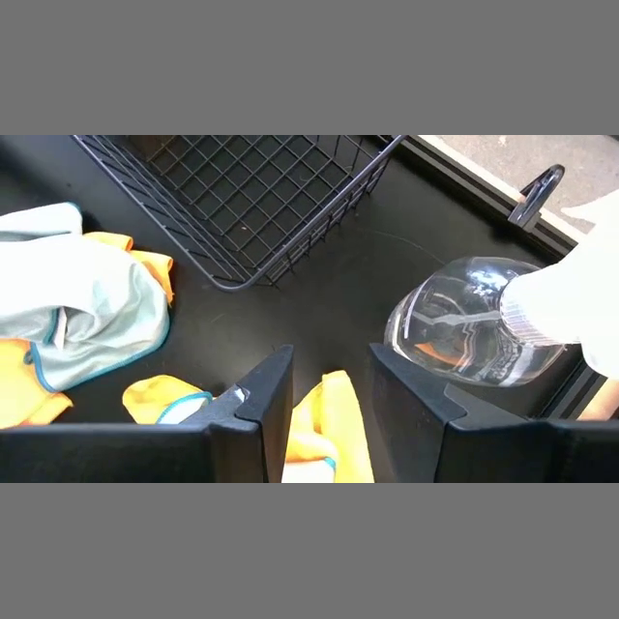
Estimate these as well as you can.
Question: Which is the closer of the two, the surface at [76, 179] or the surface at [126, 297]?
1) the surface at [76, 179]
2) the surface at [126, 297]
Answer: 2)

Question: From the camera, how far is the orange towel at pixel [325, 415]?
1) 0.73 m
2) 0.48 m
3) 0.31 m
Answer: 3)

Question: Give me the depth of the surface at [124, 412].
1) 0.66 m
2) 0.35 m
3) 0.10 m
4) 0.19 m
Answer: 2)

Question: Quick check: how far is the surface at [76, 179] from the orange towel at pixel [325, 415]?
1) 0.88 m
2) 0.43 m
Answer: 2)

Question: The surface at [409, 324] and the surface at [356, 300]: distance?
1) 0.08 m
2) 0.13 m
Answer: 2)

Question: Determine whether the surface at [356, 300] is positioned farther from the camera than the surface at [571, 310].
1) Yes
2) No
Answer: 1)

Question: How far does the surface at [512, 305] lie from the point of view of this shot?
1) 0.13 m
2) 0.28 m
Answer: 1)

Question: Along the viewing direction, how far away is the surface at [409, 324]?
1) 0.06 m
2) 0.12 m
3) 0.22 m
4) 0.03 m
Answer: 3)

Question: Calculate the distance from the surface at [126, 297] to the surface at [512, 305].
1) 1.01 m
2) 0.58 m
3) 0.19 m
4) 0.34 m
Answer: 4)

